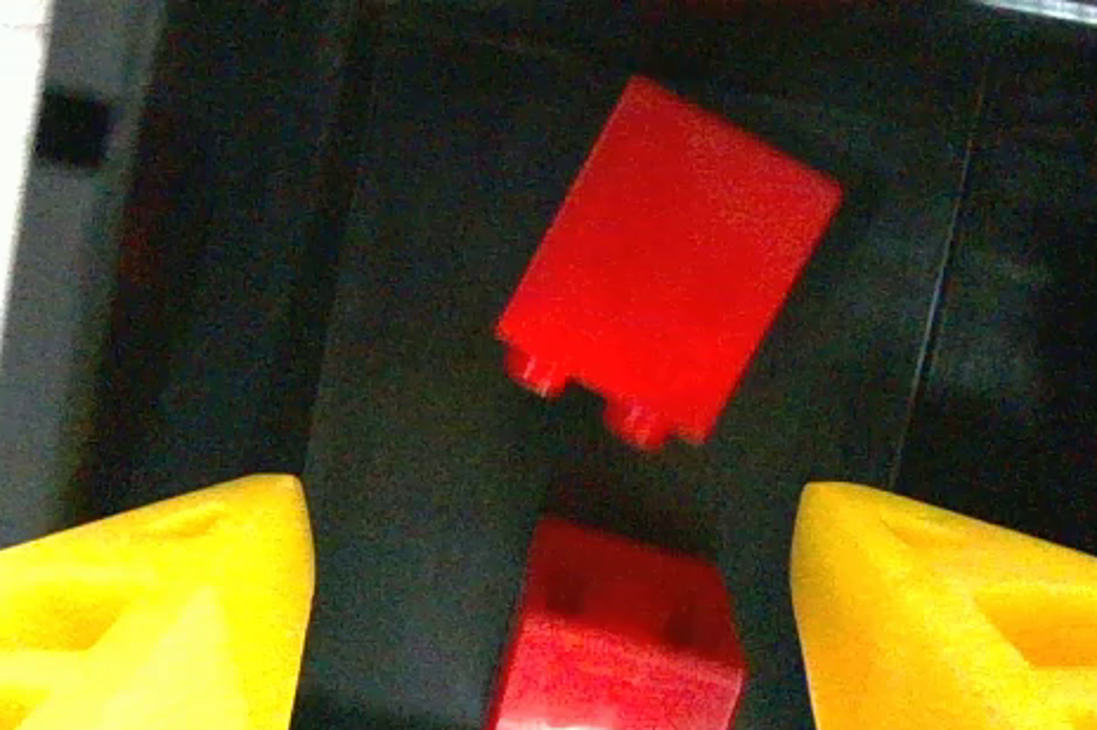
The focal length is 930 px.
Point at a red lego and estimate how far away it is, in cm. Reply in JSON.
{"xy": [622, 676], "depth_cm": 12.2}
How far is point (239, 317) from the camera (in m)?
0.111
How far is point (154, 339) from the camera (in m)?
0.088
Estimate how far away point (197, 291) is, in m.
0.097
